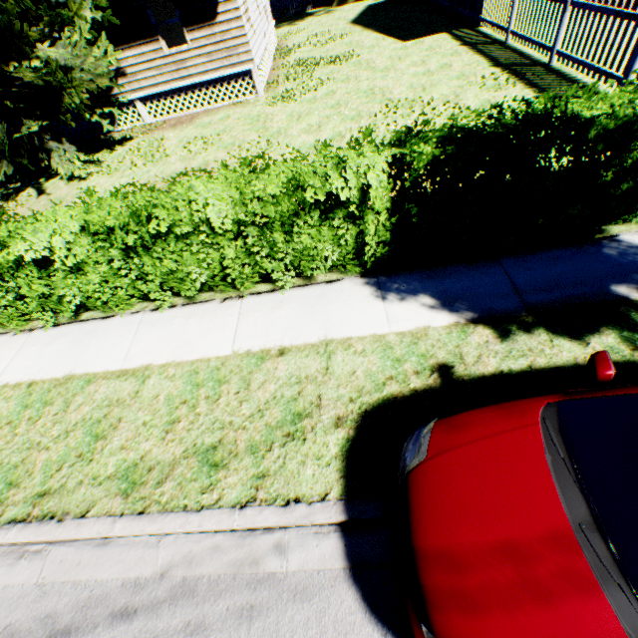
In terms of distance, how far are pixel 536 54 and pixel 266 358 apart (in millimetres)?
12996

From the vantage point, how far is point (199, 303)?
539cm

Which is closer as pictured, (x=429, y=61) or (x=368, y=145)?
(x=368, y=145)

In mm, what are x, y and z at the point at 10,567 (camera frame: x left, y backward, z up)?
(3300, -3412, -2660)

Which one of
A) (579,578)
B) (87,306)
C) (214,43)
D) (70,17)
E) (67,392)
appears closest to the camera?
(579,578)

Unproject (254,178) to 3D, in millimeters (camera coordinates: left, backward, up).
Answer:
(930, -4613, 2026)

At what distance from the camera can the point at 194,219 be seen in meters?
4.37

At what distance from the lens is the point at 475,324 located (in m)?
4.09

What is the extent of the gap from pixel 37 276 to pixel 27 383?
5.46ft

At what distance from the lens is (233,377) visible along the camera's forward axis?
14.1 feet

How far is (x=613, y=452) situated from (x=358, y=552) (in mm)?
2185

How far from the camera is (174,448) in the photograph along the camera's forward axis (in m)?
3.80

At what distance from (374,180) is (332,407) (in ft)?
9.06

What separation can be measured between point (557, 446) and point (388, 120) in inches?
371

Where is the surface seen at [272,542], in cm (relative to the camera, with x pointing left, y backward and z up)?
(45, -310, -218)

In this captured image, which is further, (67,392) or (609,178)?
(67,392)

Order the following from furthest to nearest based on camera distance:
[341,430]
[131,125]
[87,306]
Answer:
[131,125] → [87,306] → [341,430]

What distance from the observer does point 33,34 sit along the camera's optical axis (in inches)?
315

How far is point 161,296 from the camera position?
208 inches

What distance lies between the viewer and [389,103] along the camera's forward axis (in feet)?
32.2

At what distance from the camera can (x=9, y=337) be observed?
5.80 m

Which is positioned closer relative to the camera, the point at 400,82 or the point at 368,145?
the point at 368,145

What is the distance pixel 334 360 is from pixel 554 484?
8.32 feet
